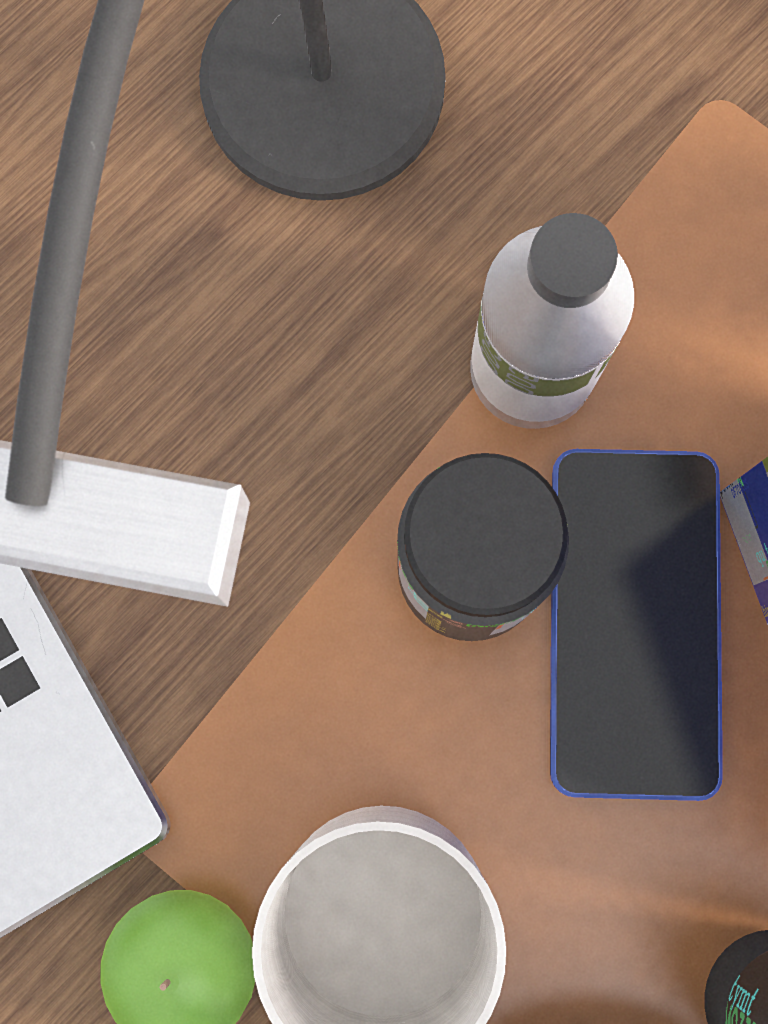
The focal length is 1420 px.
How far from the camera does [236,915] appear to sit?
57.8cm

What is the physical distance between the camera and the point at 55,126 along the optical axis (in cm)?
65.9

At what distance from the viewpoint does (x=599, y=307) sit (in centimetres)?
50.8

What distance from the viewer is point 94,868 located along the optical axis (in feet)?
1.953

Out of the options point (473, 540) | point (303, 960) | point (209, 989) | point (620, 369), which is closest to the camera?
point (473, 540)

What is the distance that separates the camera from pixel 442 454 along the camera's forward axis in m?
0.632

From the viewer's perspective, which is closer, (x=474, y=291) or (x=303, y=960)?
(x=303, y=960)

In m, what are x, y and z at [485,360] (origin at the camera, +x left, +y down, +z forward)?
(-0.041, -0.061, 0.576)

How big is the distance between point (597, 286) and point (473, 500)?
0.285 feet

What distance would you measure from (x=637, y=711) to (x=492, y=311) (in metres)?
0.190

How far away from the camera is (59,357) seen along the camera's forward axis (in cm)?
30.3

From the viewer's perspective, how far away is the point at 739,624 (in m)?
0.620

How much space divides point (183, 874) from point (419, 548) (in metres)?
0.200

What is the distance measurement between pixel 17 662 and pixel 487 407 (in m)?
0.233

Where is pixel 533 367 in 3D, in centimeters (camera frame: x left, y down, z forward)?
(-5.6, -5.4, 53.3)

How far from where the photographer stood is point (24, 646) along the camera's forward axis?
61.0 cm

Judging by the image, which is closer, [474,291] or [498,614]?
[498,614]

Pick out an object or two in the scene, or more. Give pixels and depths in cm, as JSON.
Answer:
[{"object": "bottle", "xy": [550, 321], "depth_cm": 50.9}]
